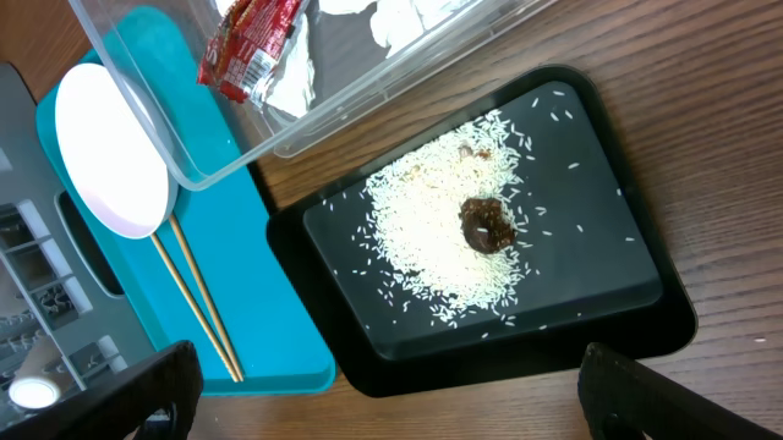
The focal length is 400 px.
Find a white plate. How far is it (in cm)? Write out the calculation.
Location: (124, 181)
Edge pixels: (61, 81), (154, 230)
Size in the image = sqrt((154 - 61)^2 + (230 - 81)^2) = 176 px
Actual size: about 18.4 cm
Depth = focal length * actual size / size in the image = 400 * 18.4 / 176 = 41.8 cm
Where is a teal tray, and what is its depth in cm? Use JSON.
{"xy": [286, 359], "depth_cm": 45.1}
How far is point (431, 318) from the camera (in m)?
0.347
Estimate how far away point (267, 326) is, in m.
0.445
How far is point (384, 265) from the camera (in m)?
0.348
